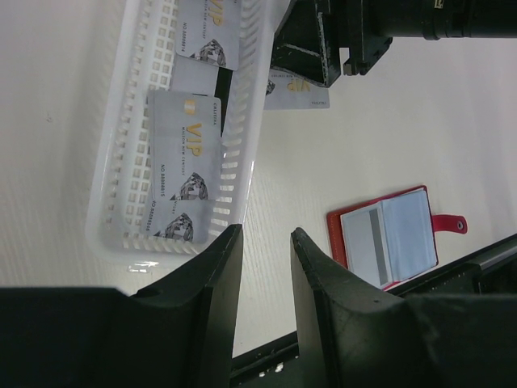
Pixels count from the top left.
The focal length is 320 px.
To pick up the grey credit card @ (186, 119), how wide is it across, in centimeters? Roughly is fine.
5 cm
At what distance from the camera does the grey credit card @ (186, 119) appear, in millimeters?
253 mm
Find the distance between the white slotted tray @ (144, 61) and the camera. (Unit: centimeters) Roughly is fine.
24 cm
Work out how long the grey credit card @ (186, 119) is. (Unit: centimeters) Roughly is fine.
9 cm
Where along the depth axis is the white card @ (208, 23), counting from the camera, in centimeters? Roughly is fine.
26 cm
